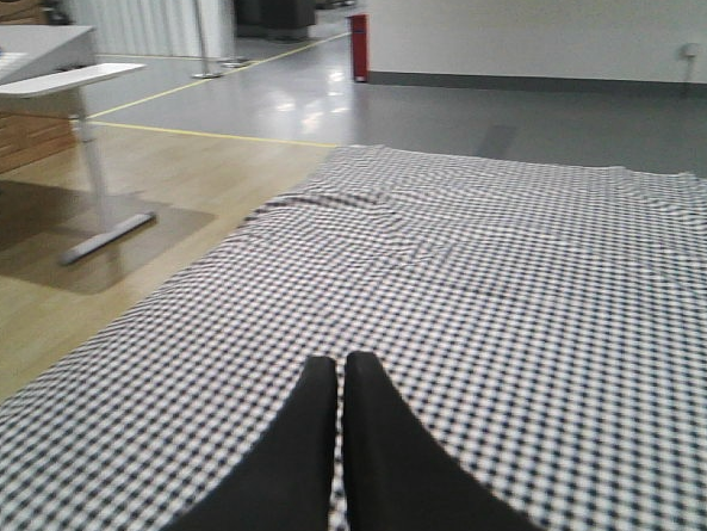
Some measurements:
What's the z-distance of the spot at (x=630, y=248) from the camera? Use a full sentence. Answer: The range from the camera to the spot at (x=630, y=248) is 1.14 m.
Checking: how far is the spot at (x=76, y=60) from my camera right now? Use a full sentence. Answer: The camera is separated from the spot at (x=76, y=60) by 2.28 m.
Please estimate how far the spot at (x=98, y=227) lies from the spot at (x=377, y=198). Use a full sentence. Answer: The vector from the spot at (x=98, y=227) to the spot at (x=377, y=198) has a length of 1.64 m.
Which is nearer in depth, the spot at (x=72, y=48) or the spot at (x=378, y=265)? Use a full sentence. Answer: Between the spot at (x=378, y=265) and the spot at (x=72, y=48), the nearer to the camera turns out to be the spot at (x=378, y=265).
